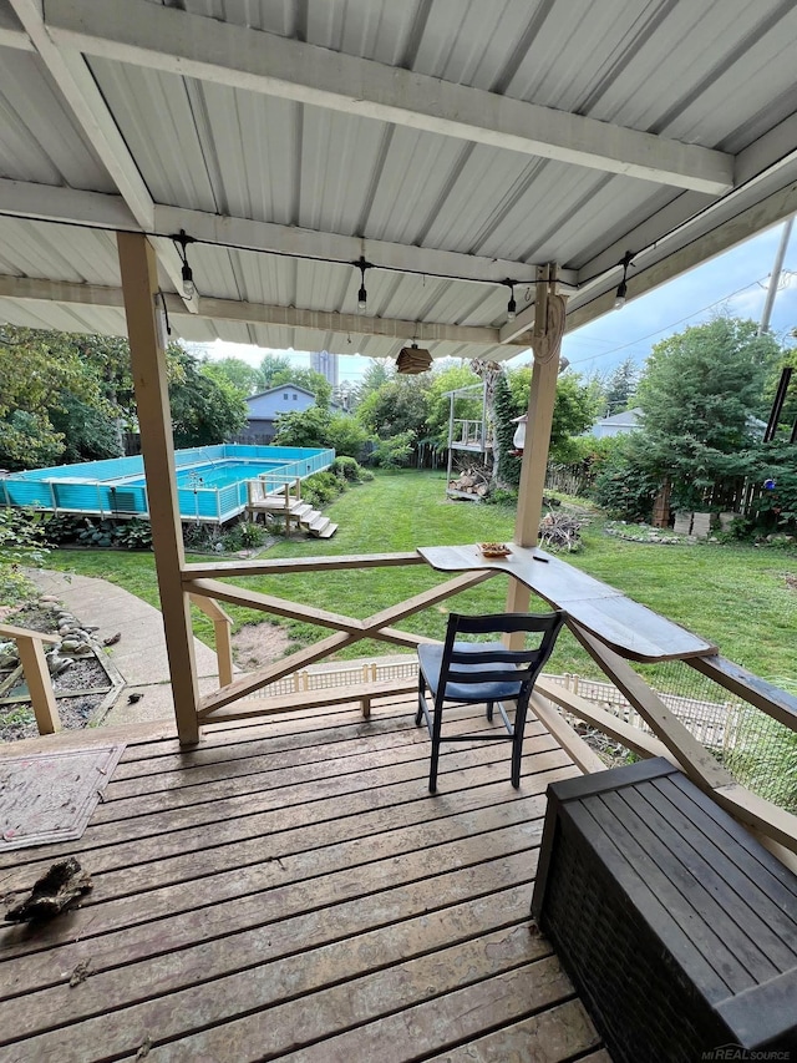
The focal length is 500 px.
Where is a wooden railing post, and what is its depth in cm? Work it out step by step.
Location: (161, 467)
Endpoints: (135, 236), (191, 740)
Span in the image = √((191 − 135)² + (740 − 236)²) = 507 px
Physical span ≈ 262.6 cm
Depth = focal length × physical span ÷ span in the image = 500 × 262.6 ÷ 507 = 259.0 cm
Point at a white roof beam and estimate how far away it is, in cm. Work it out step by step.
Location: (341, 247)
Endpoints: (155, 221), (573, 281)
Span in the image = √((573 − 155)² + (281 − 221)²) = 422 px
Physical span ≈ 218.6 cm
Depth = focal length × physical span ÷ span in the image = 500 × 218.6 ÷ 422 = 259.0 cm
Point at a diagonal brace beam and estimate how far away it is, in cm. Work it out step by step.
Location: (333, 641)
Endpoints: (201, 700), (495, 573)
Span in the image = √((495 − 201)² + (700 − 573)²) = 320 px
Physical span ≈ 195.8 cm
Depth = focal length × physical span ÷ span in the image = 500 × 195.8 ÷ 320 = 305.9 cm
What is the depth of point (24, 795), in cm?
262.6
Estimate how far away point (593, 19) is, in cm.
177.2
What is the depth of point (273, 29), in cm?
181.7
